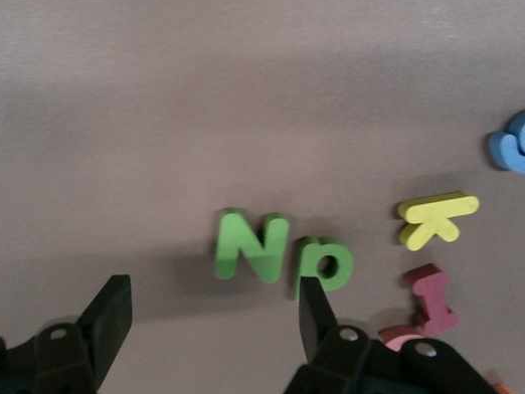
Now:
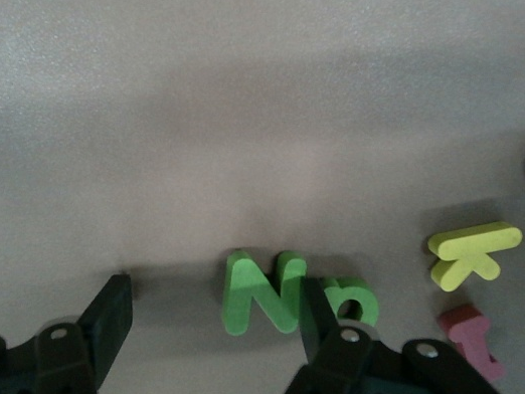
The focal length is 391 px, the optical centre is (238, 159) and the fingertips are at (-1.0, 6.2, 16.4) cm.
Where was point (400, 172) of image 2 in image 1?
[378, 148]
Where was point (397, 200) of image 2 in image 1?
[373, 171]
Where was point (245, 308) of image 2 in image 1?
[233, 256]
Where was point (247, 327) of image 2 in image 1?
[234, 273]
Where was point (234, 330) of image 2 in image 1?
[223, 274]
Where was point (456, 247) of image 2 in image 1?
[421, 212]
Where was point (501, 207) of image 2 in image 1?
[462, 179]
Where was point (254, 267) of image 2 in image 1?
[242, 222]
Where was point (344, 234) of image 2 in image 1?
[325, 199]
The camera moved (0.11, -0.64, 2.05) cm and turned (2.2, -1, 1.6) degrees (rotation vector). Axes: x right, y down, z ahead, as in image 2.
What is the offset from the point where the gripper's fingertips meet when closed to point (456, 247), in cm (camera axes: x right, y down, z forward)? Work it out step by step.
In image 1: (421, 212)
Lens distortion: small
Without the rotation = (421, 212) rotated by (-2.2, 1, -1.6) degrees = (432, 223)
Parallax in x = 432 - 456 = -24 px
Pixels from centre = 432 - 238 = 194 px
Depth = (focal length · move right - pixels from centre · move ahead) / parallax = (391 · 0.11 - 194 · 2.05) / (-24) = (43.01 - 397.7) / (-24) = -354.69 / (-24) = 14.8 cm
Right of the camera = (x - centre x) · depth / focal length = (456 - 238) · 14.8 / 391 = 8.3 cm
Down from the camera = (y - centre y) · depth / focal length = (247 - 159) · 14.8 / 391 = 3.3 cm
From the fingertips = (right, down, depth) - fingertips = (8.3, 3.3, 14.8) - (-1.0, 6.2, 16.4) = (9.3, -2.9, -1.6) cm
Between the fingers? no
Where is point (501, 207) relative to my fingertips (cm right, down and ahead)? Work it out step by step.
In image 1: (462, 179)
Lens distortion: small
Without the rotation = (462, 179) rotated by (-2.2, 1, -1.6) degrees = (472, 188)
Parallax in x = 472 - 501 = -29 px
Pixels from centre = 472 - 238 = 234 px
Depth = (focal length · move right - pixels from centre · move ahead) / parallax = (391 · 0.11 - 234 · 2.05) / (-29) = (43.01 - 479.7) / (-29) = -436.69 / (-29) = 15.1 cm
Right of the camera ≈ 10.3 cm
Down from the camera ≈ 1.9 cm
From the fingertips = (right, down, depth) - fingertips = (10.3, 1.9, 15.1) - (-1.0, 6.2, 16.4) = (11.3, -4.3, -1.3) cm
Between the fingers? no
